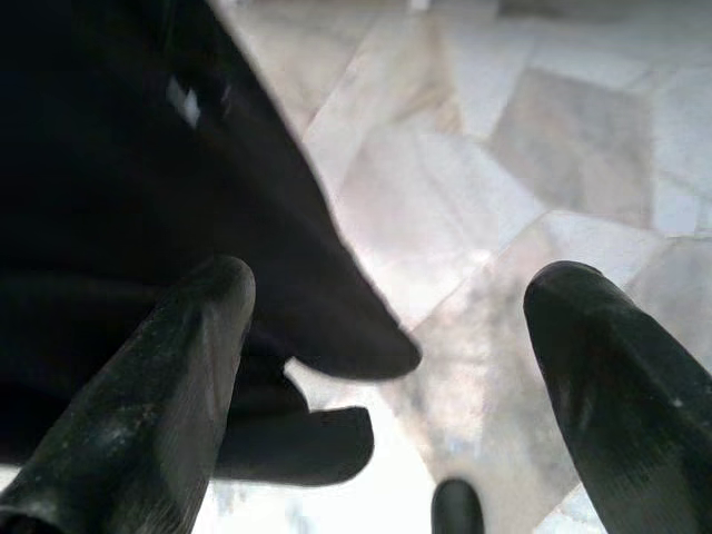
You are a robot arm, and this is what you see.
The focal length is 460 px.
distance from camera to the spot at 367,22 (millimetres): 924
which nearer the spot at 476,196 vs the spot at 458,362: spot at 458,362
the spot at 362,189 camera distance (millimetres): 821
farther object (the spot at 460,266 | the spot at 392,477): spot at 460,266
